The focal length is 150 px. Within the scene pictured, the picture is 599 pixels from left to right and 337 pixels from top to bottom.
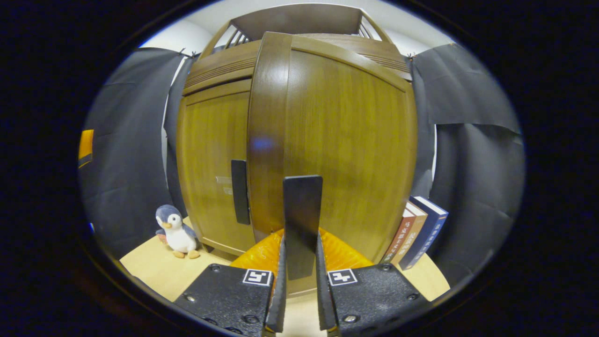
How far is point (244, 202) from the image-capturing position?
0.858ft

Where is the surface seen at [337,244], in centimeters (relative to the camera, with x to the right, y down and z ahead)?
(2.9, 6.5, 10.4)

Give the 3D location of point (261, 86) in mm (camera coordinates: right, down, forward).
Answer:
(-38, -94, 120)

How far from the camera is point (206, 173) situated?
11.89 inches

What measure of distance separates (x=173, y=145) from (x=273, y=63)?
97.3 cm

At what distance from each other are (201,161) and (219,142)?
0.075 meters

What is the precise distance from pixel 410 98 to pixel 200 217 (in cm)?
61.3

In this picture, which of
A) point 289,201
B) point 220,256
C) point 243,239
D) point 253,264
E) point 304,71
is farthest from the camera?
point 220,256

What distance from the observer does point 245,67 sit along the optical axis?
0.757 feet

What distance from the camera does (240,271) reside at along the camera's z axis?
0.200ft

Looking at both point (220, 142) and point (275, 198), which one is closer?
point (275, 198)

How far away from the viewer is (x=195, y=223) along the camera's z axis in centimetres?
36.2

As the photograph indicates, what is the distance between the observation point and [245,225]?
1.060 ft

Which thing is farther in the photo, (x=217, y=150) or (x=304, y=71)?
(x=217, y=150)

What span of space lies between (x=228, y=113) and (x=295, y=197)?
26.1cm

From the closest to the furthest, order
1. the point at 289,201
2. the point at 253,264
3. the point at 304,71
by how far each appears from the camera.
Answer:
the point at 253,264 → the point at 289,201 → the point at 304,71

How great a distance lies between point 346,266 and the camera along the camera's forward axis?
0.072 meters

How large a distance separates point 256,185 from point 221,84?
29.2cm

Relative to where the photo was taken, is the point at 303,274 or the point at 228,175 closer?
the point at 303,274

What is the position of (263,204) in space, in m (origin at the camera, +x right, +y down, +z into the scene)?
(-0.038, 0.038, 0.147)

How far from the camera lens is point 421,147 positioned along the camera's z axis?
78.8cm

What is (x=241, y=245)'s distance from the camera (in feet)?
1.151
